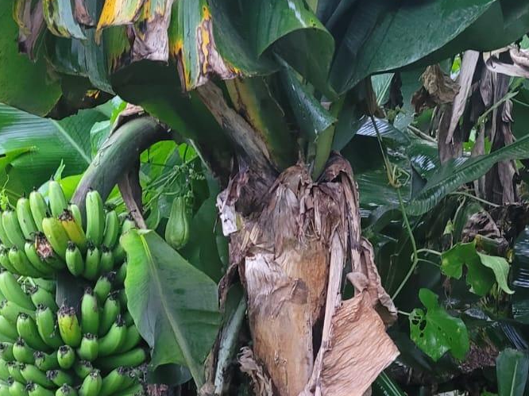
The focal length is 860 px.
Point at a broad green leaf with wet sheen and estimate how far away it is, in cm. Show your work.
Position in the image: (170, 304)
Endpoints: (138, 230), (202, 383)
Size in the image = √((202 - 138)² + (383 - 230)²) = 166 px
Actual size ≈ 38.5 cm
Distance from the camera = focal length · actual size / size in the image = 860 · 38.5 / 166 = 199.5 cm
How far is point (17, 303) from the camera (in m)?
1.871
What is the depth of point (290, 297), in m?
1.907
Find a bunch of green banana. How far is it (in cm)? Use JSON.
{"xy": [62, 336], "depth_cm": 184.3}
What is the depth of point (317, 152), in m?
1.944
